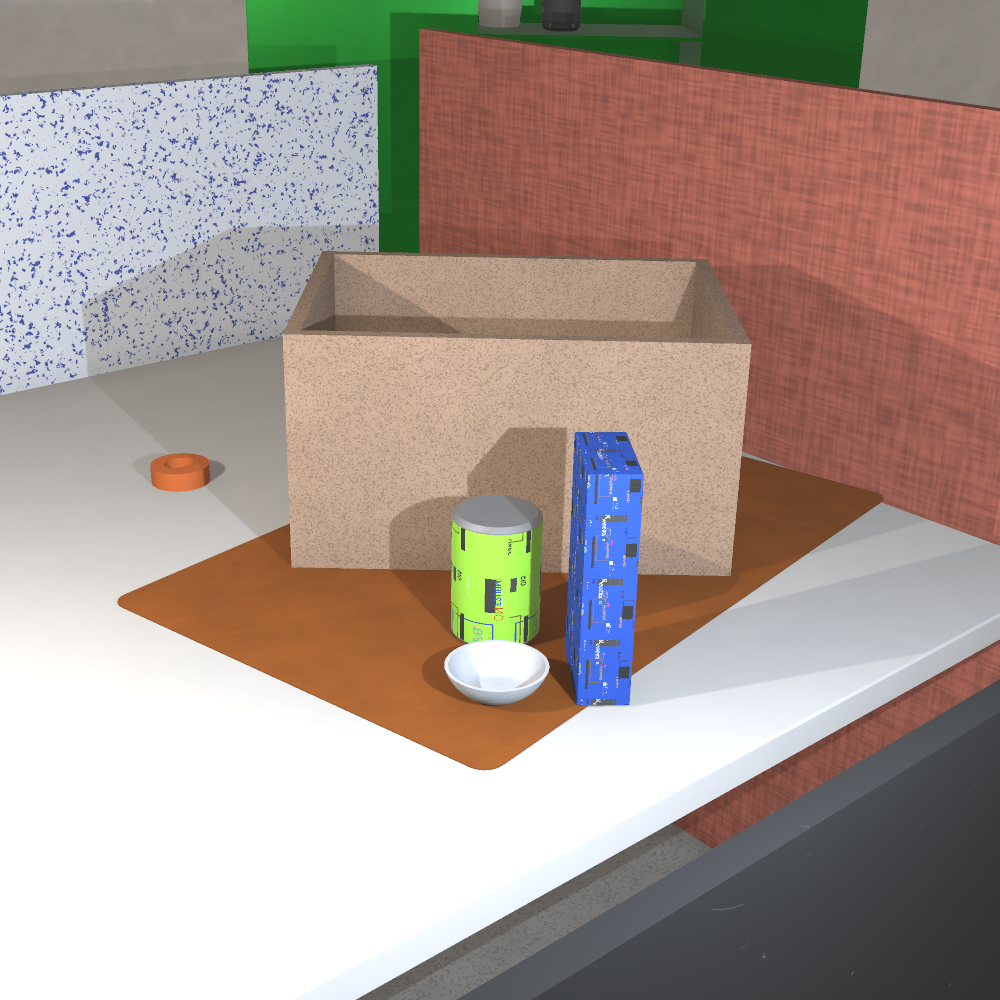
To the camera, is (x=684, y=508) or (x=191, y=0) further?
(x=191, y=0)

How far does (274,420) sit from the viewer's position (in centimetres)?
171.2

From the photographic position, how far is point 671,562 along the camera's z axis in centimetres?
135.0

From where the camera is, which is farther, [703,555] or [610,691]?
[703,555]

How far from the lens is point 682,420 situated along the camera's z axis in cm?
129.6

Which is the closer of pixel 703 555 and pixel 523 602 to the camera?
pixel 523 602

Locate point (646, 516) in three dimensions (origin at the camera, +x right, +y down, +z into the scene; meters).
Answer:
(0.131, 0.015, 1.332)

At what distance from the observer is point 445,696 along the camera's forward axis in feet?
3.766

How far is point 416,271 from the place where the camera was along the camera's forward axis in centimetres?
153.8

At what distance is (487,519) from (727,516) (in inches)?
10.14

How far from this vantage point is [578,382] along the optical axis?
1283mm

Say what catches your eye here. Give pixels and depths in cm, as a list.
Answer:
- can [496,569]: 118.4 cm

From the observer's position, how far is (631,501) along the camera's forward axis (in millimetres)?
1074

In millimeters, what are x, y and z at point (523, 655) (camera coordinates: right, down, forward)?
(19, 123, 1173)

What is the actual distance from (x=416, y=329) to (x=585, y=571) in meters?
0.544

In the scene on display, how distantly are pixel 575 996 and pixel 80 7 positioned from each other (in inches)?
126.39

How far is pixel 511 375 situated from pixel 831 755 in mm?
770

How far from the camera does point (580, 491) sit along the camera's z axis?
1.109 m
